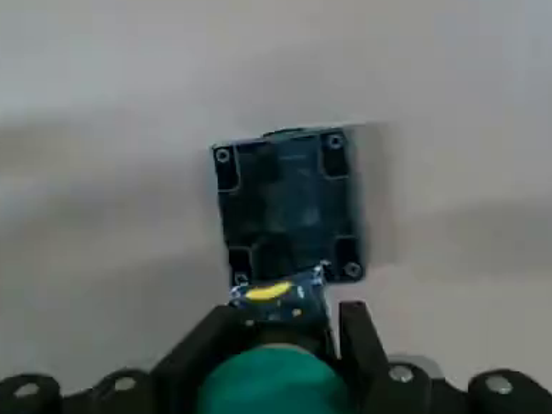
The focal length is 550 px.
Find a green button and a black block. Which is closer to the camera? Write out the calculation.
Green button: pixel (276, 399), depth ≈ 11.6 cm
Black block: pixel (288, 199), depth ≈ 27.4 cm
Comparison: 11.6 < 27.4
Closer to the camera: green button
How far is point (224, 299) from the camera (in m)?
0.32
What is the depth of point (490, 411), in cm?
9.5
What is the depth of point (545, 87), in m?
0.28
